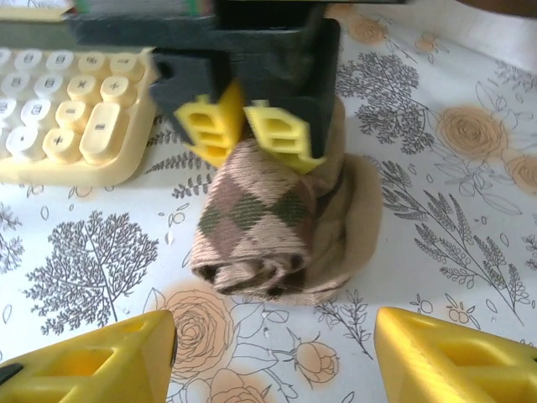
If the wrist rolled 180 degrees so the camera is upside down, would the calculator at pixel (68, 117) show up to the right or left of the rolled argyle sock at pixel (256, 222)? Return JSON.
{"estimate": "right"}
Cutting away the image from the top down, is the calculator at pixel (68, 117) gone before the rolled argyle sock at pixel (256, 222)? Return JSON.
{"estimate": "yes"}
Which way does the rolled argyle sock at pixel (256, 222) slide in the picture if it's pulled toward the calculator at pixel (68, 117), right or left? Return JSON.
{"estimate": "left"}
